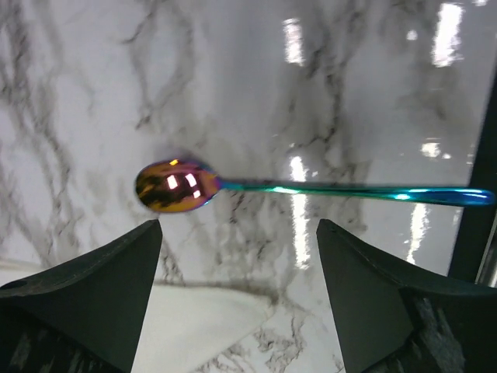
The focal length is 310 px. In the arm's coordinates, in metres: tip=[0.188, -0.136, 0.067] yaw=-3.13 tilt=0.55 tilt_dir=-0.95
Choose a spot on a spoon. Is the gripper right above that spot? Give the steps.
Spoon: pixel (175, 186)
Where the gripper would land: (268, 184)
Error right in the picture: about -0.055 m
Error up in the picture: about 0.001 m
Picture right, in the arm's axes = (cos(yaw), sin(yaw)) = (cos(-3.13), sin(-3.13)) = (-1.000, -0.012)
Picture up, in the arm's axes = (-sin(yaw), cos(yaw)) = (0.012, -1.000)
Move = error right * picture right + error up * picture up = -0.055 * (-1.000, -0.012) + 0.001 * (0.012, -1.000) = (0.055, 0.000) m
Goal = tip + move = (0.188, -0.136) + (0.055, 0.000) = (0.243, -0.136) m
Distance to move = sqrt(0.055^2 + 0.000^2) = 0.055 m
Lined up (within 0.02 m)? 0.055 >= 0.02, so no
